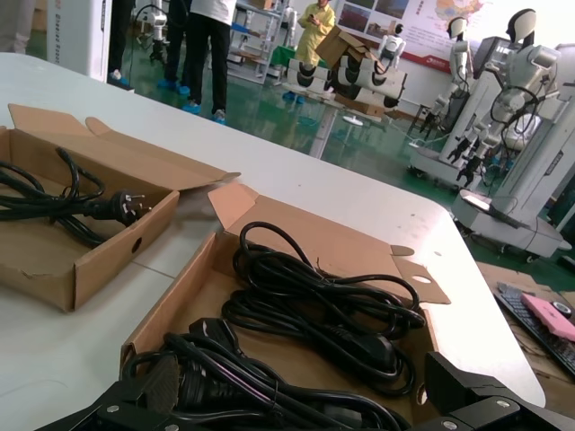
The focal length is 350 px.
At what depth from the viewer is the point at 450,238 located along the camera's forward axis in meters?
0.683

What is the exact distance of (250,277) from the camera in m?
0.372

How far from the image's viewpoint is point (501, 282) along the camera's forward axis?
1238 mm

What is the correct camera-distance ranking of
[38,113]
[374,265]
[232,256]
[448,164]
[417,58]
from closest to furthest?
[232,256]
[374,265]
[38,113]
[448,164]
[417,58]

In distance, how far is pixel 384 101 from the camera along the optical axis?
166.8 cm

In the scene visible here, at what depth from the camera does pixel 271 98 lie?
4059 millimetres

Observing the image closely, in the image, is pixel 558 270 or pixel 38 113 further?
pixel 558 270

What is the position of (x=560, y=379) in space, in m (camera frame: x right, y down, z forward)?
(0.683, 0.408, 0.877)

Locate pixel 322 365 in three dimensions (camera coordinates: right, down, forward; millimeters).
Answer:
(32, 141, 333)

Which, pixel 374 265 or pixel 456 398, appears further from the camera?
pixel 374 265

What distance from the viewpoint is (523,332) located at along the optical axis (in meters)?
1.019

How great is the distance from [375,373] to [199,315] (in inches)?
6.74

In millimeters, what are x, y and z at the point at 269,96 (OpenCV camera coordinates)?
(-233, -1413, 4102)

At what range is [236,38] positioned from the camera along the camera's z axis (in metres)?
3.999

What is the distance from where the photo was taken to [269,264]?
36.7 centimetres

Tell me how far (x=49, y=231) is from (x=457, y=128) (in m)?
2.955

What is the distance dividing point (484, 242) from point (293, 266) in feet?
7.603

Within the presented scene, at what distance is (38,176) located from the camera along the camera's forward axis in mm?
452

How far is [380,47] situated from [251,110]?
6.856 ft

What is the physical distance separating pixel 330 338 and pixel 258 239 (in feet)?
0.436

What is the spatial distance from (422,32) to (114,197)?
4.899 meters

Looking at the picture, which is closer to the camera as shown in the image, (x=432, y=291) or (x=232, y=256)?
(x=232, y=256)

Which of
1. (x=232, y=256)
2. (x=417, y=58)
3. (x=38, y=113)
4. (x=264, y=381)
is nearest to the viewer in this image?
(x=264, y=381)
